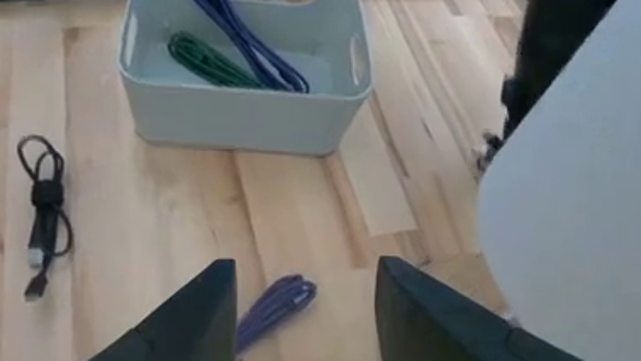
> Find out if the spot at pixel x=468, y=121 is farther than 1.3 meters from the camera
no
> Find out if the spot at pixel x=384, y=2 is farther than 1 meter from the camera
no
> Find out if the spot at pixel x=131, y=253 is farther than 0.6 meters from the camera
no
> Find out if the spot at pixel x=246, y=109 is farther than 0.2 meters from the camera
yes
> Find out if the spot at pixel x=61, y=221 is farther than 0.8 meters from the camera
no
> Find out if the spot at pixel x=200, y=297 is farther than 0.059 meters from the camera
yes
